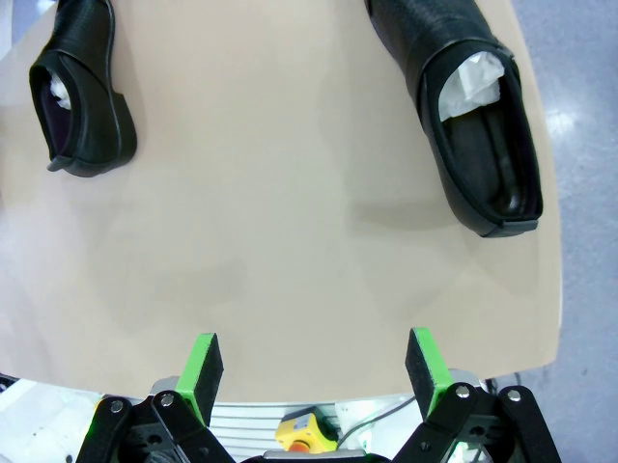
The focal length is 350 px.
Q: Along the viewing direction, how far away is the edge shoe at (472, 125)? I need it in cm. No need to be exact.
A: The depth is 23 cm.
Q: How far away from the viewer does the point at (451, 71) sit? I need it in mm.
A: Roughly 169 mm.
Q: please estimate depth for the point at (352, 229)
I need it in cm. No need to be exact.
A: Close to 31 cm.
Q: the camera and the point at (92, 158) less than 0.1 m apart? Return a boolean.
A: false
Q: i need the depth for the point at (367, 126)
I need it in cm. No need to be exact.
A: Approximately 28 cm.
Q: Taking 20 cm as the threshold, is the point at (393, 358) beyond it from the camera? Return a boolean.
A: true
